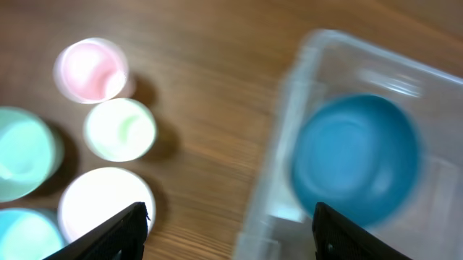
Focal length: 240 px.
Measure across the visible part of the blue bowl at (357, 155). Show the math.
True span ≈ 18.4 cm
Edges: (296, 145), (419, 171)
Span in the image = √((419 - 296)² + (171 - 145)²) = 126 px
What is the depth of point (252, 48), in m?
0.400
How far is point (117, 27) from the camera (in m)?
0.371
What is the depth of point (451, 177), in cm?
44.2
